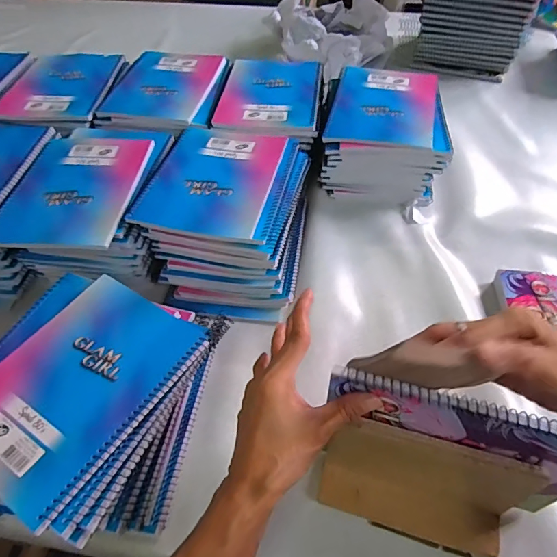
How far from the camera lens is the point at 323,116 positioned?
0.606m

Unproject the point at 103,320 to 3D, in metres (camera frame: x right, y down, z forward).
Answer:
(-0.177, 0.043, 0.418)

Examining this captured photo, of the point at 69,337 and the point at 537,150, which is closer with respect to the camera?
the point at 69,337

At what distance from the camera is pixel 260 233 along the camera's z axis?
0.452m

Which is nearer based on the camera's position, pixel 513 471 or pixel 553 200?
pixel 513 471

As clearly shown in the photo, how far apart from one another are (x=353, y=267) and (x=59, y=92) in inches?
21.08

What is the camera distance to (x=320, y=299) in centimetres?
53.5

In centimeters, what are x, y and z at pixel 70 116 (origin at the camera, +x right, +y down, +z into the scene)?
(-31.1, -24.2, 61.8)

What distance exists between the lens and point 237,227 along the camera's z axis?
46.5 centimetres

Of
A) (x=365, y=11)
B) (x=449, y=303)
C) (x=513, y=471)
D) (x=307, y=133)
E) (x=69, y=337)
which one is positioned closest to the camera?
(x=513, y=471)

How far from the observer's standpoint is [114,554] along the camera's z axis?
375 millimetres

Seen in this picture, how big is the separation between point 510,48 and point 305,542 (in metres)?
0.945

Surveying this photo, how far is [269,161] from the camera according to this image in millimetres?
530

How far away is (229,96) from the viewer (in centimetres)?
64.1

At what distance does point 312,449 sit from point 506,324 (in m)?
0.164

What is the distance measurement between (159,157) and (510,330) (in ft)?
1.483

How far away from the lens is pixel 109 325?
0.415 m

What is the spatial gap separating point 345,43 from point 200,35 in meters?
0.445

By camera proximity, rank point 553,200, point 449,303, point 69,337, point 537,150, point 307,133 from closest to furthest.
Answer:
point 69,337 → point 449,303 → point 307,133 → point 553,200 → point 537,150

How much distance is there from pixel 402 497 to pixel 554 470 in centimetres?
13.2

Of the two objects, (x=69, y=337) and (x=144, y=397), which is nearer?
(x=144, y=397)

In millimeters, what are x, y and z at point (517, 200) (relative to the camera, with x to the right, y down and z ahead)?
(378, -123, 655)

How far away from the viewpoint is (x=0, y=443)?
33.9 centimetres
